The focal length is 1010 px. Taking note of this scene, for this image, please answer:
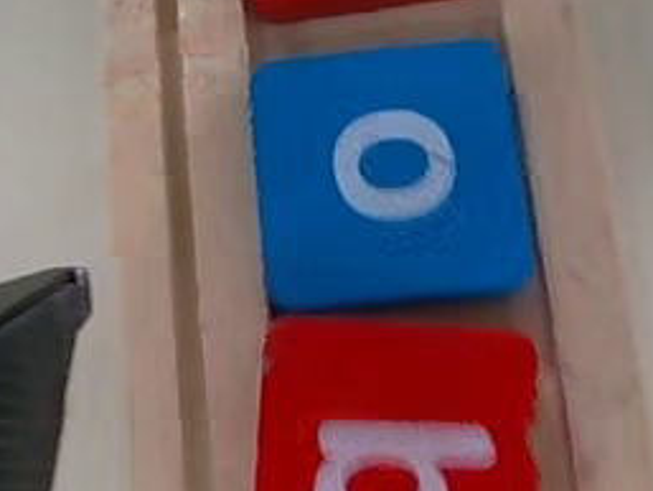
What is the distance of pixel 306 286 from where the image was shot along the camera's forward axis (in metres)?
0.116

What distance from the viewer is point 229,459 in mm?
117

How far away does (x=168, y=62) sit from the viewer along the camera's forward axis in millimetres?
133

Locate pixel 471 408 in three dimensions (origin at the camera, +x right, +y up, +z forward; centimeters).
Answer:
(1.6, -1.7, 10.7)

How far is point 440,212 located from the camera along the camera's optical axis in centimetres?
11.7

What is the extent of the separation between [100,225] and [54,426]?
0.046 m

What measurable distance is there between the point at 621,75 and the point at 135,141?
6.6cm

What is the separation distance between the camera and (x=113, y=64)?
13.5 cm

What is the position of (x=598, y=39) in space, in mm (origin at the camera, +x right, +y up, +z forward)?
(37, 28, 136)

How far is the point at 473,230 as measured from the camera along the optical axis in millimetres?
116

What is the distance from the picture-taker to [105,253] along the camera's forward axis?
131 mm

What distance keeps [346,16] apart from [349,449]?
5.8cm

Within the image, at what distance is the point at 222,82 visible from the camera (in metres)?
0.131

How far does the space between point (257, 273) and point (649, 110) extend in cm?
5.7

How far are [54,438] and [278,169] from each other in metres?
0.043

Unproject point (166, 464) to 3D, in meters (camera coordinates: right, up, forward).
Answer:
(-0.019, -0.026, 0.119)

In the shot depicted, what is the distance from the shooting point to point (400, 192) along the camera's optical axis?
11.8cm

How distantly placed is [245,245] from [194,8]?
0.034 m
